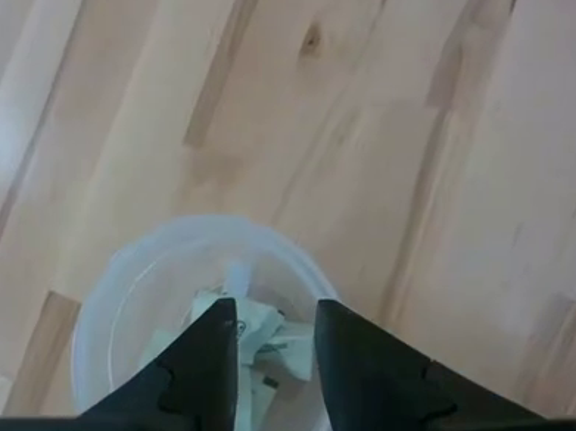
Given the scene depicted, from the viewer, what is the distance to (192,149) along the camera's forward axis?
0.242 metres

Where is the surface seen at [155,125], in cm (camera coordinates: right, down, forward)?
(-7.1, -4.8, 24.8)

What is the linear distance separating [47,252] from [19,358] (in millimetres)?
58

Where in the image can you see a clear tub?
(105, 336)

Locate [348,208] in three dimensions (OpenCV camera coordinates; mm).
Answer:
(26, -3, 221)

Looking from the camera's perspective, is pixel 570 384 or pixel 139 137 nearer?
pixel 570 384

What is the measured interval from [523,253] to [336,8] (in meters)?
0.143

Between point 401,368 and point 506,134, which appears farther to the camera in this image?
point 506,134

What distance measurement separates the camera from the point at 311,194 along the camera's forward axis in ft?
0.739

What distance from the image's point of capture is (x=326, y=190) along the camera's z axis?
0.225 metres

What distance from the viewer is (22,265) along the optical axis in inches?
9.71

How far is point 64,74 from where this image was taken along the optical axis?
26.7cm

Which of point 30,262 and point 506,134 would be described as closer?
point 506,134

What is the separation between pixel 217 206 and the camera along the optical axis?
0.765ft

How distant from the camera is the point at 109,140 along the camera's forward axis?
252 mm

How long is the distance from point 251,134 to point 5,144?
5.94 inches

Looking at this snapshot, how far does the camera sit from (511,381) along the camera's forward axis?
0.195m

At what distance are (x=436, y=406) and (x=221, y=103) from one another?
0.206 m
